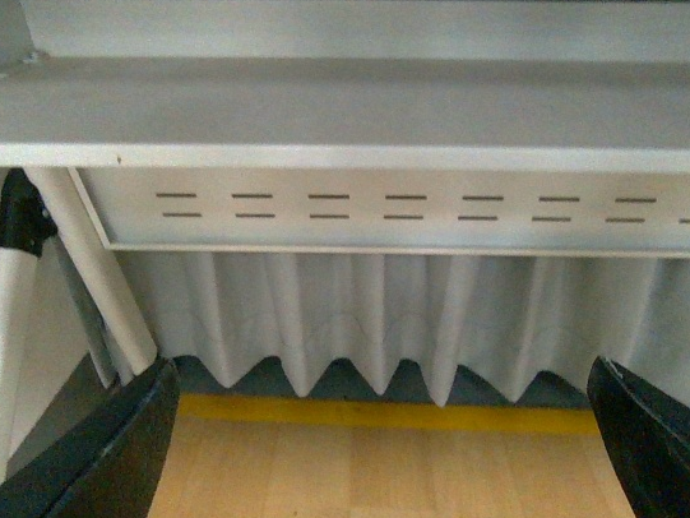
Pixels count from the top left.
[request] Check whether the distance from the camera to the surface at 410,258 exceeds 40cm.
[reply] yep
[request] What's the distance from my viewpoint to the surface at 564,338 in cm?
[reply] 75.4cm
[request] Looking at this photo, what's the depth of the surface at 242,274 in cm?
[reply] 73.1cm
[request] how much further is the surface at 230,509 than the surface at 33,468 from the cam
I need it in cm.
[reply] 60.7cm
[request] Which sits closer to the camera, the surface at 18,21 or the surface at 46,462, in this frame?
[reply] the surface at 46,462
